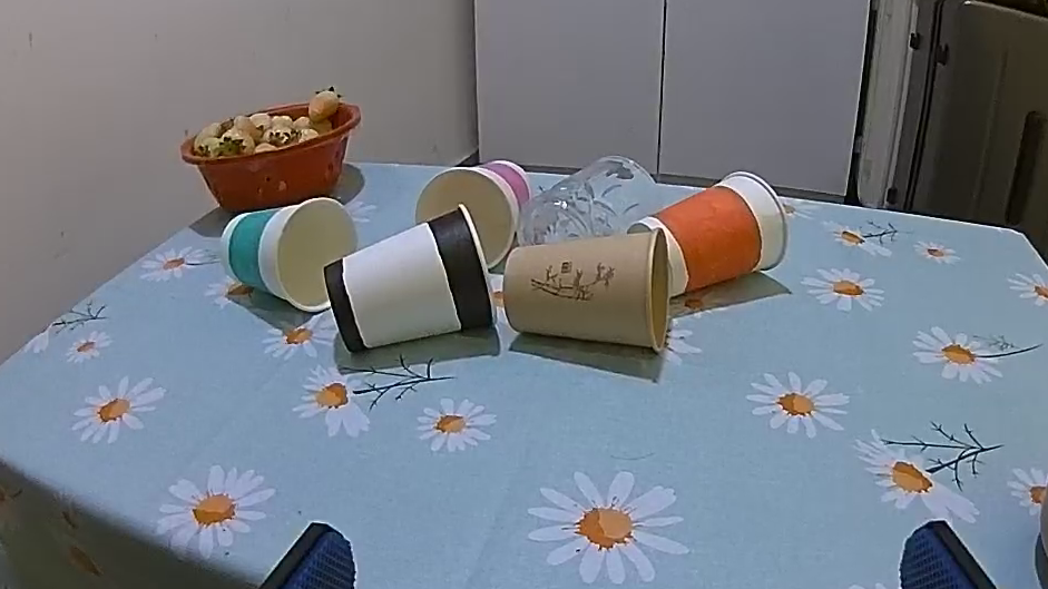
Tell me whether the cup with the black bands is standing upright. No, it's on its side.
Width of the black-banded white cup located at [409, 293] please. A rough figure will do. It measures about 6 centimeters.
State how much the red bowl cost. Can't tell from a photo.
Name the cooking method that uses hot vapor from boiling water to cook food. Steaming
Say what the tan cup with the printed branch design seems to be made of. It seems to be made of paper.
